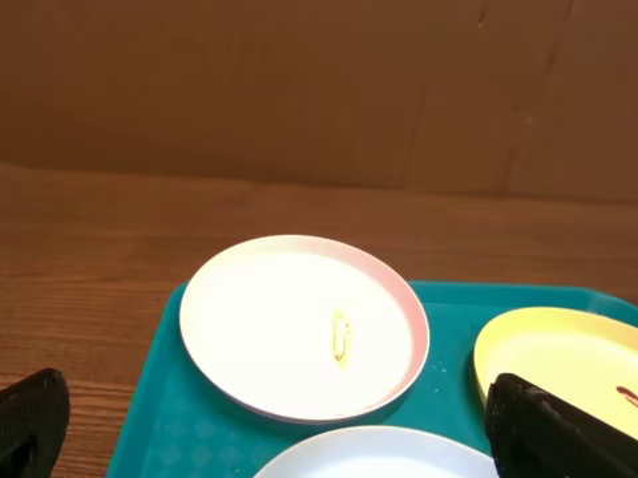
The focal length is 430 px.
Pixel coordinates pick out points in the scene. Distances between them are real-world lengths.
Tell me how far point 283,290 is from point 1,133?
0.532 metres

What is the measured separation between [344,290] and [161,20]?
1.329ft

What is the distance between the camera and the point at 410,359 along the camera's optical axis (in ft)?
1.034

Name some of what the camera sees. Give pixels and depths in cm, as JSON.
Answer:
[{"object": "white plate", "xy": [303, 324], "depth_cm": 34.5}]

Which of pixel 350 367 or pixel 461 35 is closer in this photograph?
pixel 350 367

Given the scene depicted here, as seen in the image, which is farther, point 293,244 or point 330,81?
point 330,81

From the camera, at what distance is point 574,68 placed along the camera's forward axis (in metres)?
0.549

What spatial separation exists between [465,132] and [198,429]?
0.496 meters

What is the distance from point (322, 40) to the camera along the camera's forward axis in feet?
1.718

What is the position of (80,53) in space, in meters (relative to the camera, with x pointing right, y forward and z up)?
(-0.313, 0.536, 0.244)

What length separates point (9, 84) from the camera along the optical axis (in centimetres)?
55.9

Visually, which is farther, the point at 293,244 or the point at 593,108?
the point at 593,108

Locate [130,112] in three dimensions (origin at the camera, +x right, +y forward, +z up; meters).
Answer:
(-0.261, 0.575, 0.176)

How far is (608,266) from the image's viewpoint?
49.4cm

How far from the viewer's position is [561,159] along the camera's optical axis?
61.5 centimetres

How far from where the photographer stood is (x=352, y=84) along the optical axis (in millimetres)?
552

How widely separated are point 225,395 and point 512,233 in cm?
40.5

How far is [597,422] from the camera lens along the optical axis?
0.075 meters
